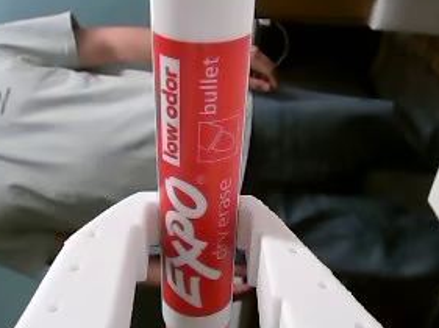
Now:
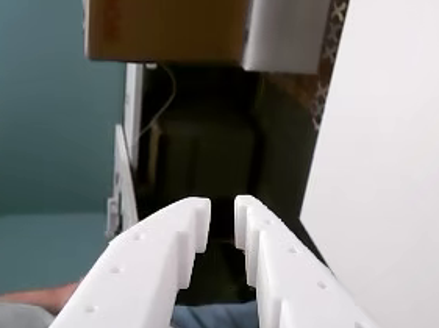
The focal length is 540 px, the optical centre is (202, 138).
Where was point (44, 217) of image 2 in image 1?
hidden
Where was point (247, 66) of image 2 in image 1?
[374, 25]
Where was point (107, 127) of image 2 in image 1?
hidden
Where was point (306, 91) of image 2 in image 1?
out of view
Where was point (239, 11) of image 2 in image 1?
out of view
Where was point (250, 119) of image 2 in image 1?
[367, 83]
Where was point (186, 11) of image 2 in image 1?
out of view
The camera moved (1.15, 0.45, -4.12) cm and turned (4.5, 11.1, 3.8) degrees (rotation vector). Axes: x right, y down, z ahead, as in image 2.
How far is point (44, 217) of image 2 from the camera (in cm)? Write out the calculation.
Same point in image 1: hidden, so can't triangulate
Depth by eye ≈ 363.6 cm
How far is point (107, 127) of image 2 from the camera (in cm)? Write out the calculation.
Same point in image 1: hidden, so can't triangulate
Depth by eye ≈ 336.0 cm
